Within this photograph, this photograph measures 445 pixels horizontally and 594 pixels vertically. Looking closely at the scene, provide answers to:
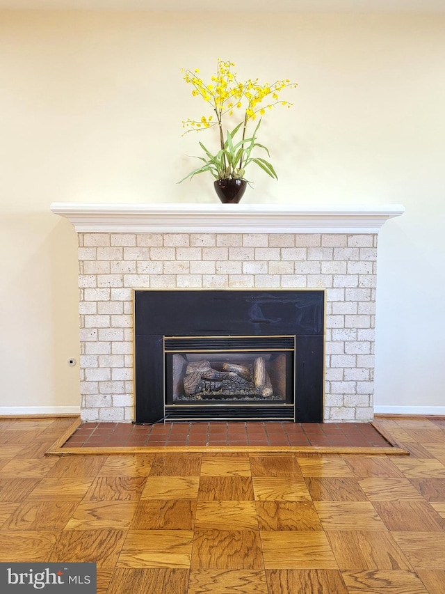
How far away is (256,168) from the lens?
9.55 feet

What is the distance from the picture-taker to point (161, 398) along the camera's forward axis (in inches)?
110

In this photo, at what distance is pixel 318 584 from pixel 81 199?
240cm

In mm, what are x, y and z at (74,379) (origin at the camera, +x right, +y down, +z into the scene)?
(-947, 526, 2992)

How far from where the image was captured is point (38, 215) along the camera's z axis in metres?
2.90

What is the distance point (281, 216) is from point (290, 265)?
31 cm

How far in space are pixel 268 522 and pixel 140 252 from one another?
63.9 inches

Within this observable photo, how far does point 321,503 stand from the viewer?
6.18ft

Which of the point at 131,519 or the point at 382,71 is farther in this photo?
the point at 382,71

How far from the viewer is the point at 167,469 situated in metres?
2.19

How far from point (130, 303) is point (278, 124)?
4.68 feet

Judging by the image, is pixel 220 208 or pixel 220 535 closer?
pixel 220 535

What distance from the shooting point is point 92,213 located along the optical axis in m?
2.60

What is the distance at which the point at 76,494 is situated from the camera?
1956mm

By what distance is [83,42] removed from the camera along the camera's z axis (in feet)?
9.31

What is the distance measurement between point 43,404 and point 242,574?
77.3 inches

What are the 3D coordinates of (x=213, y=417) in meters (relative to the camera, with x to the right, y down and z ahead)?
(-0.05, 0.73, 2.82)

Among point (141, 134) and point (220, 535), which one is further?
point (141, 134)

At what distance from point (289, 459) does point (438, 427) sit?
3.58 feet

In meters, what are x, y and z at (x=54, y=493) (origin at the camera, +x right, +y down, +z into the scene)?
(-0.71, 0.83, 1.97)

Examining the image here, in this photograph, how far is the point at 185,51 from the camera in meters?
2.85
